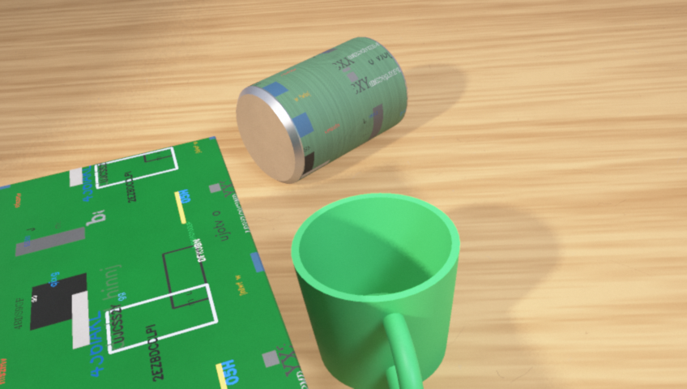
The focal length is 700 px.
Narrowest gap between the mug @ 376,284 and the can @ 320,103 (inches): 4
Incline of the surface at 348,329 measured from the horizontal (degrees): 85
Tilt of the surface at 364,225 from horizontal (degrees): 85
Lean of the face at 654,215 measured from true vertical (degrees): 90
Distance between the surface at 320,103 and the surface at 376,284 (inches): 6
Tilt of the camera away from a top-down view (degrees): 55
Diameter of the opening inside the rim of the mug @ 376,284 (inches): 3
